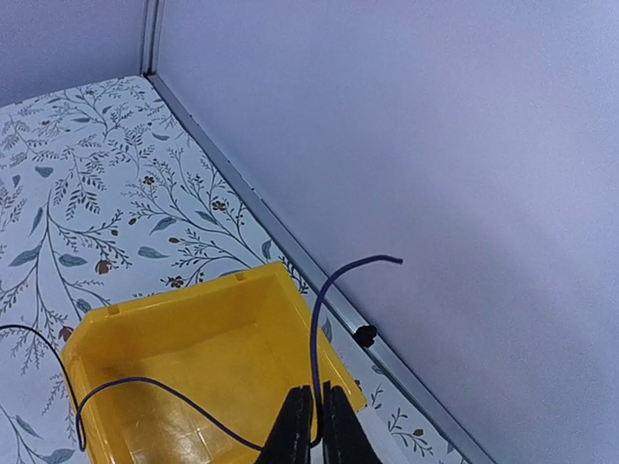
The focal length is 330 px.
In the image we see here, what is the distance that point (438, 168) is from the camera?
234 mm

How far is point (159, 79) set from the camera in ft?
1.76

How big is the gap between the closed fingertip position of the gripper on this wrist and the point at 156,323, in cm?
14.7

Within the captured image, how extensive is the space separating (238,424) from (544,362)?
0.25 metres

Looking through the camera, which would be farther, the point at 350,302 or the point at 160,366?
the point at 350,302

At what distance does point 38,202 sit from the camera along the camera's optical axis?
0.916ft

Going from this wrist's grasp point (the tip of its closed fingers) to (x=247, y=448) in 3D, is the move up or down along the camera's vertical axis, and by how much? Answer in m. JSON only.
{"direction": "down", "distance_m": 0.110}

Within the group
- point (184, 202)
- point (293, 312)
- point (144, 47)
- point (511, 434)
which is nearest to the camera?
point (293, 312)

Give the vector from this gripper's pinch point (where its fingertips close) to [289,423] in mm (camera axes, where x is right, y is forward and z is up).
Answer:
(-7, -23, 5)

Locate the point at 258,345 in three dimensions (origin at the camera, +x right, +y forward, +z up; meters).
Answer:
(-0.044, 0.267, -0.098)

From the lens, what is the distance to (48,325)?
21.1cm

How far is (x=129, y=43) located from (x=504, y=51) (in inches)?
24.70

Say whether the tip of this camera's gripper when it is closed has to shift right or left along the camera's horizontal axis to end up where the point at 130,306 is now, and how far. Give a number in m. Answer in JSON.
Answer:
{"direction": "left", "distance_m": 0.112}

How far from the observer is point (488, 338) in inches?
9.46

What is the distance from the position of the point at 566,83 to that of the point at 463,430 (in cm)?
33.7

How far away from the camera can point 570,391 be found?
0.19 metres

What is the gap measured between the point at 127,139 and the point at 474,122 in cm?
41.1

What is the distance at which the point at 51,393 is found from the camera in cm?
17.9

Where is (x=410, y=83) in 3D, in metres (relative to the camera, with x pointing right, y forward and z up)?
(0.075, 0.225, 0.111)

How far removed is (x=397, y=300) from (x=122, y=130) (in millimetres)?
417

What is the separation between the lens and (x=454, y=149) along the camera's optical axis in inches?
8.60

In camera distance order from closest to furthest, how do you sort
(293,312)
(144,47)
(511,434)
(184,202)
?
(293,312) < (511,434) < (184,202) < (144,47)

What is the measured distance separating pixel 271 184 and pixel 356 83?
17.5 centimetres

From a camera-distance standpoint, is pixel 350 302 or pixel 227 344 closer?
pixel 227 344

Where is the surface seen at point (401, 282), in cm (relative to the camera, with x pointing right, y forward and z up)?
(8.5, 29.7, -4.9)

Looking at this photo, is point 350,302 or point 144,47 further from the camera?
point 144,47

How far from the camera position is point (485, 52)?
175 millimetres
